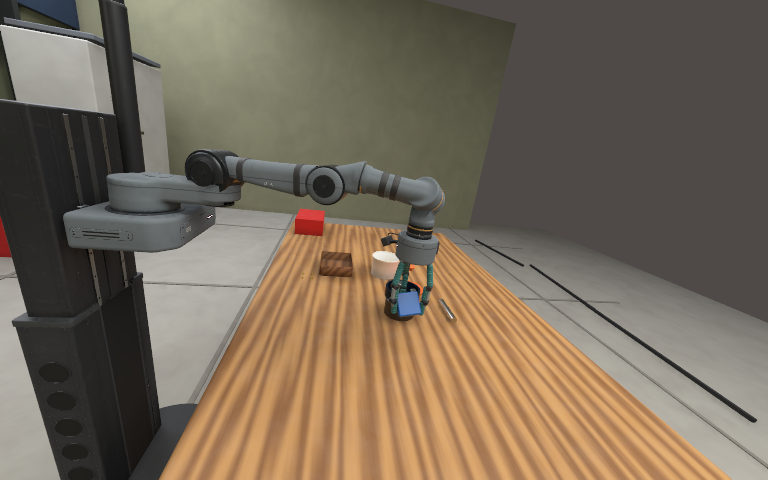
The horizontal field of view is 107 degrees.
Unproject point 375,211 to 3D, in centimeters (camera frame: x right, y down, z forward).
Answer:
(-16.0, -53.7, 538.3)

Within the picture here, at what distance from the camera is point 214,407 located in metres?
0.539

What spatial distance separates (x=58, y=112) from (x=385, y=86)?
4788mm

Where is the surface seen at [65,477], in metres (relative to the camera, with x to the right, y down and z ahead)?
(-0.857, 0.639, 0.768)

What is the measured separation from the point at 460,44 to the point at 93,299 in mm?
5597

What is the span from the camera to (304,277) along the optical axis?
3.578 feet

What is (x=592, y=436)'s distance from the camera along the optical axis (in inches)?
23.30

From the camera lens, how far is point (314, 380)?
0.631 meters

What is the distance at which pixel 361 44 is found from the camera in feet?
14.706

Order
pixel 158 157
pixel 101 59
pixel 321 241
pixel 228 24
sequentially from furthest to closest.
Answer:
pixel 228 24, pixel 158 157, pixel 101 59, pixel 321 241

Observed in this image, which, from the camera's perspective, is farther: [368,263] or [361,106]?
[361,106]

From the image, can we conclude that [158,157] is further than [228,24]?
No

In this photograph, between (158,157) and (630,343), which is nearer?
(630,343)

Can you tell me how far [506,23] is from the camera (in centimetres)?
472.1

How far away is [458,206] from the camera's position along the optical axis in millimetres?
5624

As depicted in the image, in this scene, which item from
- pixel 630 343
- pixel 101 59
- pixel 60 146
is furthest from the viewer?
pixel 101 59

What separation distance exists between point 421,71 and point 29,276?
522.4cm

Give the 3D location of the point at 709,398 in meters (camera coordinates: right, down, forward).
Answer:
(2.263, 1.102, 1.985)

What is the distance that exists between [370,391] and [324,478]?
190mm

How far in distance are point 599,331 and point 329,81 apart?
484.3cm

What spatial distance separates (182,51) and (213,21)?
626 mm

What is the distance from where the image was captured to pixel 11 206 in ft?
1.845

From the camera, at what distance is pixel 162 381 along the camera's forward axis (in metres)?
1.522
